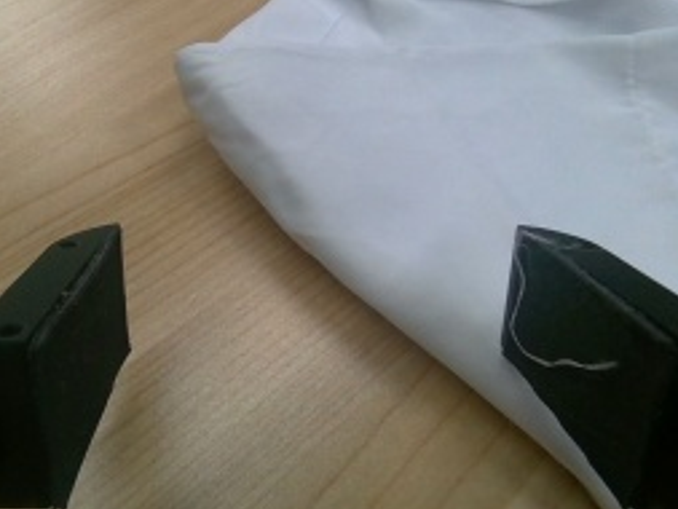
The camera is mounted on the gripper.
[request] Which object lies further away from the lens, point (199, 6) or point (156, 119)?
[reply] Point (199, 6), I'd say.
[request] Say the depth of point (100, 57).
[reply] Around 0.158 m.
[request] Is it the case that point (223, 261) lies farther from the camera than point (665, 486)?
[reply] Yes
